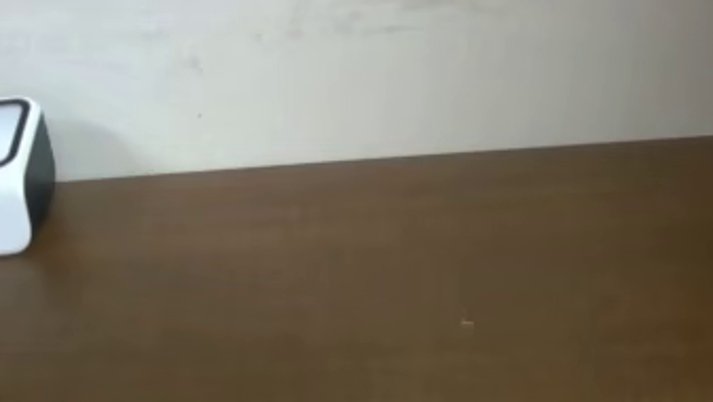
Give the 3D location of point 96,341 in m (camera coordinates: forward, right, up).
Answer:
(0.401, -0.160, -0.086)

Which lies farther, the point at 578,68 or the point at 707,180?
the point at 578,68

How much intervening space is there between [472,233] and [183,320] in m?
0.22

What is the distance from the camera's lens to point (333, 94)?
0.61 m

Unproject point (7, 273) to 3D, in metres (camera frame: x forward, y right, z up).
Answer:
(0.476, -0.258, -0.053)

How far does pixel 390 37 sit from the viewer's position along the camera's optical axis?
598mm

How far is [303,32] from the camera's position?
1.930 feet

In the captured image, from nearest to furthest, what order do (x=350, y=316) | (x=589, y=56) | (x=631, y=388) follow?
(x=631, y=388) → (x=350, y=316) → (x=589, y=56)

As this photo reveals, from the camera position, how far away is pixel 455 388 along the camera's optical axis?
1.190 ft

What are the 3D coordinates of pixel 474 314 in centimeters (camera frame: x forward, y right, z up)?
(42.2, 7.0, -6.8)

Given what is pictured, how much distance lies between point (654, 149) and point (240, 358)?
1.419 ft

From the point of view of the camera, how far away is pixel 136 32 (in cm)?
57.3

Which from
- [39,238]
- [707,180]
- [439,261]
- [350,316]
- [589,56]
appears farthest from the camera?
[589,56]

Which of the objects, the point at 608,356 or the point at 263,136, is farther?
the point at 263,136

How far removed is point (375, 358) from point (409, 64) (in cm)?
30.7

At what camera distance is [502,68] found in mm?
620

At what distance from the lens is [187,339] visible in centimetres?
40.3

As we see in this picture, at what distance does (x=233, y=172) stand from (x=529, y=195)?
0.840 ft

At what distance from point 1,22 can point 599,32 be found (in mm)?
505

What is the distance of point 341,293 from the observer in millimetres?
445

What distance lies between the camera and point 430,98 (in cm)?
62.6

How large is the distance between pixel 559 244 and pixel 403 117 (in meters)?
0.20

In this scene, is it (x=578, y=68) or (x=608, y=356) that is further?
(x=578, y=68)
